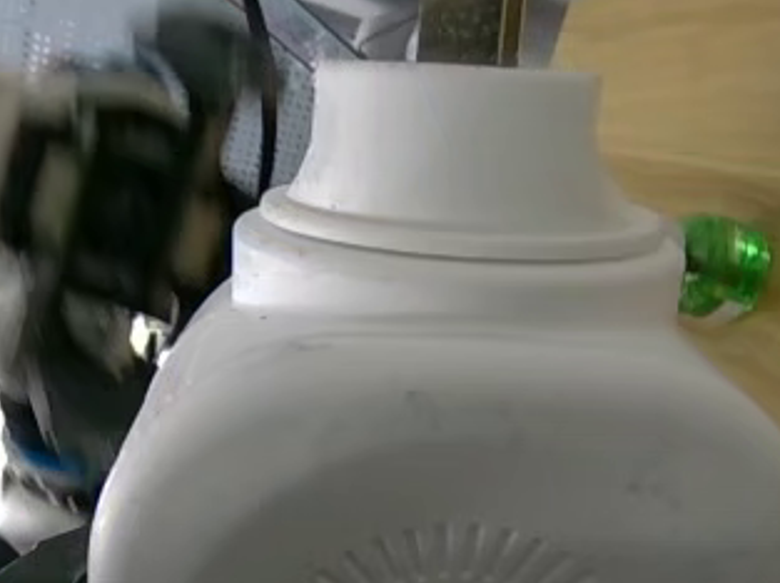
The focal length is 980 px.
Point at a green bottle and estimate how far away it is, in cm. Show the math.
Pixel: (723, 250)
Opposite edges: (726, 218), (726, 317)
Apparent size = 317 − 218 = 99 px
Actual size ≈ 4.1 cm
Distance from the camera = focal length × actual size / apparent size = 980 × 4.1 / 99 = 40.6 cm
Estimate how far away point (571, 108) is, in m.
0.07
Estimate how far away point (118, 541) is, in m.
0.07
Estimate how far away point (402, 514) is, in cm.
6.8
